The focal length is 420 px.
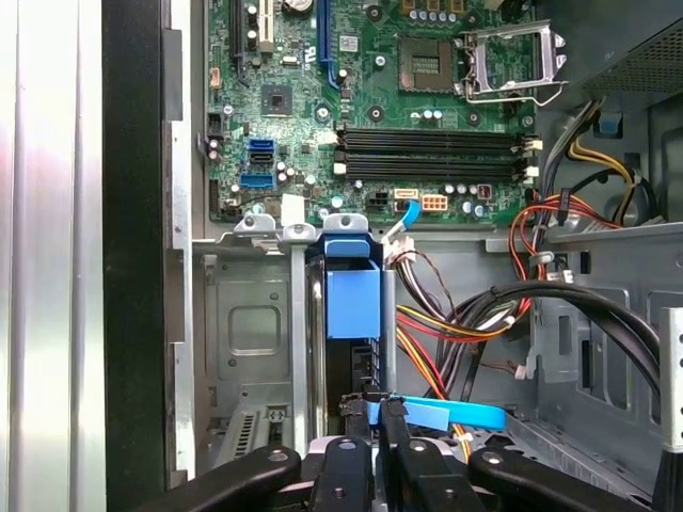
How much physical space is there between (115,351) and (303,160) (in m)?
0.200

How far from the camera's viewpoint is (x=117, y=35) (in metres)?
0.138

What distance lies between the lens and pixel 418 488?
0.300 ft

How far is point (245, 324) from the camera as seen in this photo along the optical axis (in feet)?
1.020

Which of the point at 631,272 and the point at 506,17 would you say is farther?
the point at 506,17

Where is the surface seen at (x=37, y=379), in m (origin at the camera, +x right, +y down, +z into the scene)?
(-0.215, 0.084, 0.296)

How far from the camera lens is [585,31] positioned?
0.281m

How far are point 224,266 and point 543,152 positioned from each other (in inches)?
10.43

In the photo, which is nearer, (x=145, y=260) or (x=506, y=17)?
(x=145, y=260)

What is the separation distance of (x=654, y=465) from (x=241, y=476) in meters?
0.235

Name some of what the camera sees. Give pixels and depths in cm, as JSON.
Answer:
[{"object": "disk", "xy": [344, 319], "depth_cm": 16.3}]

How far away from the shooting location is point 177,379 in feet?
0.477

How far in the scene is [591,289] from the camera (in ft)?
0.860

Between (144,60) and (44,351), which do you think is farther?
(44,351)

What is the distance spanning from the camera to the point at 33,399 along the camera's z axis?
0.970ft

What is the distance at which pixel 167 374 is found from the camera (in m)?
0.141

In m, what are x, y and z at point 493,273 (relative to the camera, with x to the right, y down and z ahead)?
(0.120, 0.010, 0.332)

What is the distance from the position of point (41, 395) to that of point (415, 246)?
0.291 meters
